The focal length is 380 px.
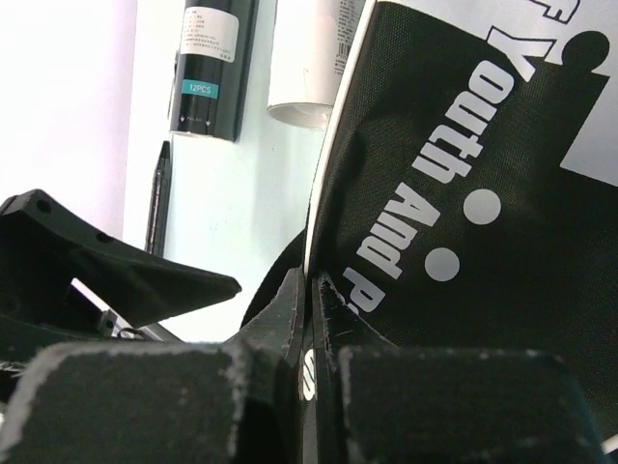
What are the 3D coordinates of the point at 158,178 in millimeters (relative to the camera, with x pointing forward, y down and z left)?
(561, -75, 229)

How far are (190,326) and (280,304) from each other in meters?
0.433

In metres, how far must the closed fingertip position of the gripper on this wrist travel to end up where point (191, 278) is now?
0.101

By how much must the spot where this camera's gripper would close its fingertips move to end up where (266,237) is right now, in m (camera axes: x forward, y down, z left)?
(0.218, -0.008, 0.042)

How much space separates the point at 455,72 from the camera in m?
0.139

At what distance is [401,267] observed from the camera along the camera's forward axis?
5.72 inches

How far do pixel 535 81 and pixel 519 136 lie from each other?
2.1cm

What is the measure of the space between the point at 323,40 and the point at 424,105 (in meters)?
0.130

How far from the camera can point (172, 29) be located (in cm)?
60.5

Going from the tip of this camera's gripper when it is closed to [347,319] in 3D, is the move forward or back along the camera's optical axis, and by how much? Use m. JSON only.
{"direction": "back", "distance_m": 0.058}

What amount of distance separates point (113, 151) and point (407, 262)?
81.2 cm

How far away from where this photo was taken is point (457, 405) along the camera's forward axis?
0.029 m

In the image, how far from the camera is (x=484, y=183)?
0.144 m

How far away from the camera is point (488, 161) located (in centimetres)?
14.3

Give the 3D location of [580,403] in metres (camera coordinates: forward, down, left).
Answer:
(0.029, 0.014, -0.022)

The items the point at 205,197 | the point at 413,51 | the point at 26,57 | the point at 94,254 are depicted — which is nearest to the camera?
the point at 413,51

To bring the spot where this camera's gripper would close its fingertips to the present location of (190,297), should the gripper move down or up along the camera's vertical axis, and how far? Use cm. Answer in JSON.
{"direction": "down", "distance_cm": 2.6}

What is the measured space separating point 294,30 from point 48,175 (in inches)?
27.16

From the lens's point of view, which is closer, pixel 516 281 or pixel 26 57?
pixel 516 281

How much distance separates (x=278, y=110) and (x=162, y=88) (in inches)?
17.46

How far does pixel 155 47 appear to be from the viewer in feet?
2.185

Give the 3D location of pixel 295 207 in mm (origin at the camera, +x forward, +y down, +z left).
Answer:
(335, -19, 13)

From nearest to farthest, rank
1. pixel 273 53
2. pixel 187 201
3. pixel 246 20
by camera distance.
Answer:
pixel 273 53, pixel 246 20, pixel 187 201

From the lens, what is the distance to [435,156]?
0.465 feet

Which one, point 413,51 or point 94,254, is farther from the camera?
point 94,254

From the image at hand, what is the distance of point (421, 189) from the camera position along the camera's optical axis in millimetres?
143

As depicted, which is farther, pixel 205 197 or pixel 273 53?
pixel 205 197
